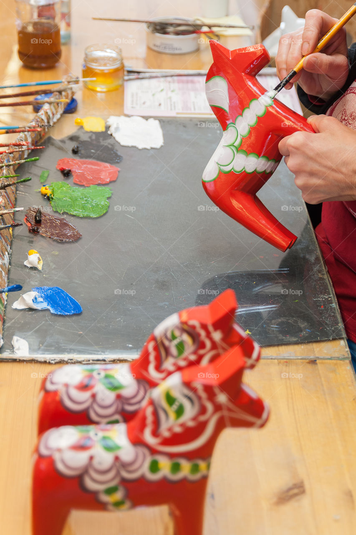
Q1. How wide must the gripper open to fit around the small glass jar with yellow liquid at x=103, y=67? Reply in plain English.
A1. The small glass jar with yellow liquid at x=103, y=67 has a width of 5.8 cm.

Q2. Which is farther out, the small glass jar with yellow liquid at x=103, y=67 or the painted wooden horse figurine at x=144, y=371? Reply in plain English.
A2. In this photo, of the small glass jar with yellow liquid at x=103, y=67 and the painted wooden horse figurine at x=144, y=371, the more distant one is the small glass jar with yellow liquid.

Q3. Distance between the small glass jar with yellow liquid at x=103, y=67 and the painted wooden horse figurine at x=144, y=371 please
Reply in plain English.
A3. The straight-line distance between the small glass jar with yellow liquid at x=103, y=67 and the painted wooden horse figurine at x=144, y=371 is 58.6 cm.

